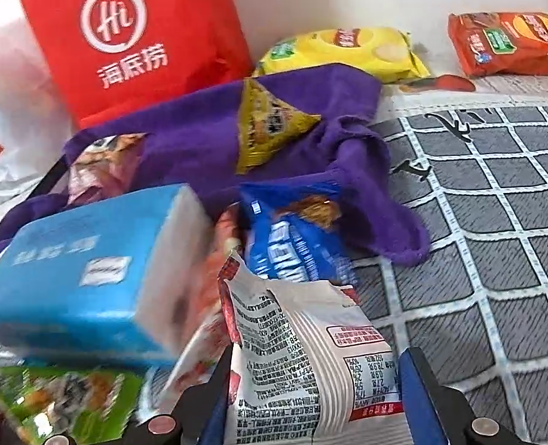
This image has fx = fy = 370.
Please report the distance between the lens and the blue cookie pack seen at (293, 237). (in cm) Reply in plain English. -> It's 16.8 cm away.
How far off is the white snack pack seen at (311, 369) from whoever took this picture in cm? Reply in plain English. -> The depth is 9.9 cm.
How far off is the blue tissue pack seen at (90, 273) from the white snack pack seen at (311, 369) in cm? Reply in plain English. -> The distance is about 11.6 cm.
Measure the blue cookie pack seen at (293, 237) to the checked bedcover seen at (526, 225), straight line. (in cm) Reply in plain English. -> It's about 13.4 cm.
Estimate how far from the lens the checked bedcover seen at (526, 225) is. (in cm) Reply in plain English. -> 17.5 cm from the camera.
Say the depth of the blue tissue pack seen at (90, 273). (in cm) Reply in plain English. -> Close to 15.8 cm.
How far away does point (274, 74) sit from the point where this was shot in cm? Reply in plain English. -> It's roughly 36.1 cm from the lens.
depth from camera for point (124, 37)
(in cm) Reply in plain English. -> About 35.7 cm from the camera.
